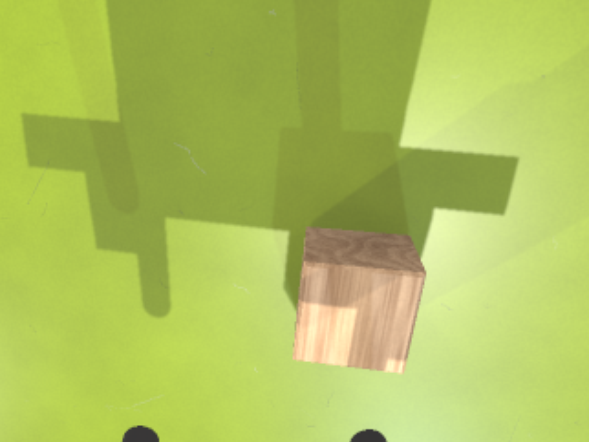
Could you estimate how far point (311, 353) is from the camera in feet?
0.43

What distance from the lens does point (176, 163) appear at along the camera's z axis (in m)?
0.14

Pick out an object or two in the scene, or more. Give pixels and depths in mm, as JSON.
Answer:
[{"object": "block", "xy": [357, 298], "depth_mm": 125}]

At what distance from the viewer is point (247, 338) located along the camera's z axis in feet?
0.52

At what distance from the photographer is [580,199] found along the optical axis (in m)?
0.14

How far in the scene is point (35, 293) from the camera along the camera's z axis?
0.518ft

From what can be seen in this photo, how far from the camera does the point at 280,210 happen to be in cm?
14.7
